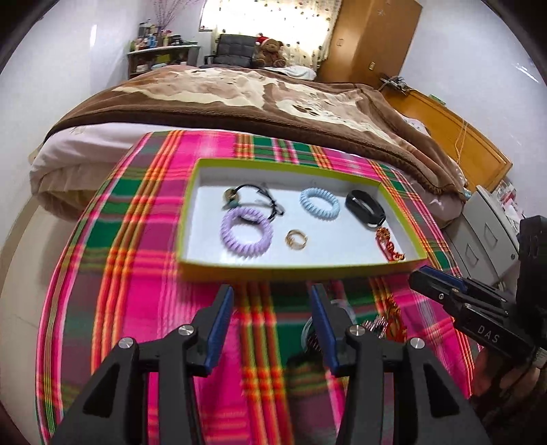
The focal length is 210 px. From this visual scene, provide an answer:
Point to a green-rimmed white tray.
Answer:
(191,205)

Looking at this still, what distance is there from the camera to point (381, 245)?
24.8cm

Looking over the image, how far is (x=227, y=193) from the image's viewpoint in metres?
0.23

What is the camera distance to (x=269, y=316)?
6.59 inches

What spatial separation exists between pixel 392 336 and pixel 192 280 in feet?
0.67

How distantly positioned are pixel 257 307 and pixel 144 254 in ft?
0.38

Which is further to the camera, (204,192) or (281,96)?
(281,96)

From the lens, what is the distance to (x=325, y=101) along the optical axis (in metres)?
1.04

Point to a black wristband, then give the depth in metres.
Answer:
(365, 208), 0.262 metres

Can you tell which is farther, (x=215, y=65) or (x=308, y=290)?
(x=215, y=65)

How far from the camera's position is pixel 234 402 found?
0.12 metres

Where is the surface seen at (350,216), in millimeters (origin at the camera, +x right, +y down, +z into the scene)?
(109, -26, 272)

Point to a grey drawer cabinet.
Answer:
[489, 236]

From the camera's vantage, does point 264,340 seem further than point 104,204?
No

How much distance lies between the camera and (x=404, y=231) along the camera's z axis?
0.826 feet

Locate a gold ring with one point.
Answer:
(296, 238)

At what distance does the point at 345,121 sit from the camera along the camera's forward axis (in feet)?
2.79

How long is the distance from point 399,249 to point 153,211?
31.9cm

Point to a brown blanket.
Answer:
[273,99]

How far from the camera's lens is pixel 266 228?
21.4cm

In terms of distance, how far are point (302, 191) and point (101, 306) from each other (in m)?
0.27

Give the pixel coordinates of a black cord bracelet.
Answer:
(253, 196)

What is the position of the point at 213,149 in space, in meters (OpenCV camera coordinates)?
(-0.091, -0.139, 0.311)
